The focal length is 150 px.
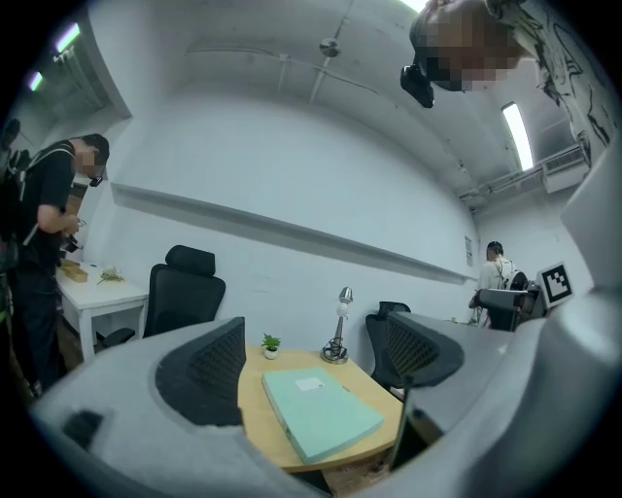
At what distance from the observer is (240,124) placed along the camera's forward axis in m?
1.007

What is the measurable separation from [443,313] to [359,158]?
2.439 metres

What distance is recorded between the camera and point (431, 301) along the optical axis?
5.162ft

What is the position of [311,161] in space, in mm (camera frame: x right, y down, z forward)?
(-22, -726, 1150)

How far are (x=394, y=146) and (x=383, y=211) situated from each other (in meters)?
1.145

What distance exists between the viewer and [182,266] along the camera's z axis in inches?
30.45

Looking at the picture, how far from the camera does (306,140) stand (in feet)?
3.863

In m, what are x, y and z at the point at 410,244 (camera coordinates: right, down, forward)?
(1.000, -0.022, 1.358)

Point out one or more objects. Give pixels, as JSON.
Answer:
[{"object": "folder", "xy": [321, 410]}]

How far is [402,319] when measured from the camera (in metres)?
0.071

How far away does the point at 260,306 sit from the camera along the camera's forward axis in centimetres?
99.8

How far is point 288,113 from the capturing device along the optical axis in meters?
1.177

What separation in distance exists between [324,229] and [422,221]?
4.234 feet

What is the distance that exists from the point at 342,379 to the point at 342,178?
1379 millimetres

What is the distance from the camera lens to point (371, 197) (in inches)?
50.58

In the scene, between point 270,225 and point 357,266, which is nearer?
point 270,225

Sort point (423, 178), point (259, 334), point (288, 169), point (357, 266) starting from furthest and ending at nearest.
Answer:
point (423, 178) > point (357, 266) > point (288, 169) > point (259, 334)

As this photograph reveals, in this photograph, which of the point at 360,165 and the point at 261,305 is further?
the point at 360,165
